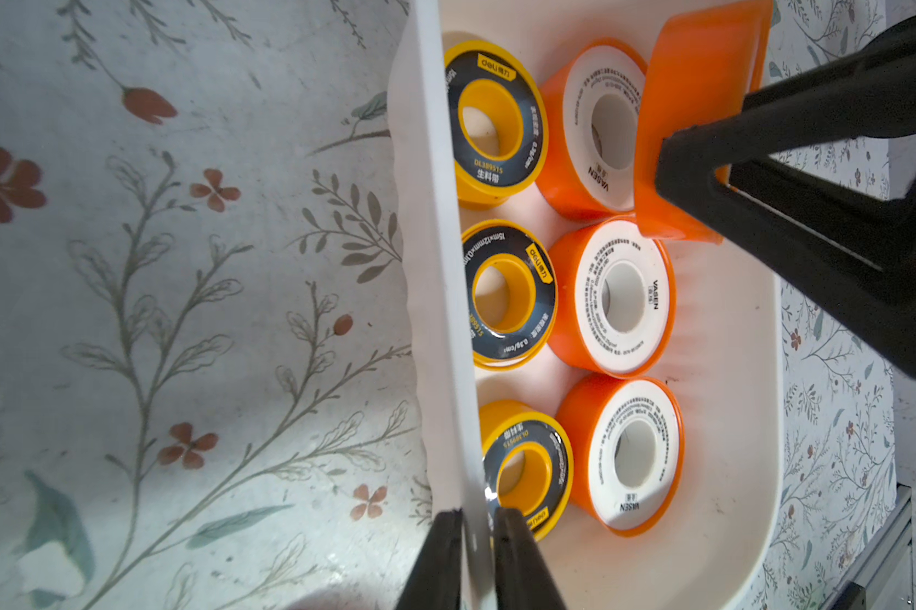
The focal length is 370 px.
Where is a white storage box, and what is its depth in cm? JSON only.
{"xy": [651, 590], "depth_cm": 15.3}
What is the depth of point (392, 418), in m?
0.14
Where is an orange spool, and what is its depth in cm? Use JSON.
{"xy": [621, 418], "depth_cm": 16.2}
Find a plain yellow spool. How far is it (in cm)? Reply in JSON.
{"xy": [490, 81], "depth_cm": 13.1}
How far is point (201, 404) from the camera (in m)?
0.11
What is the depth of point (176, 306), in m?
0.11
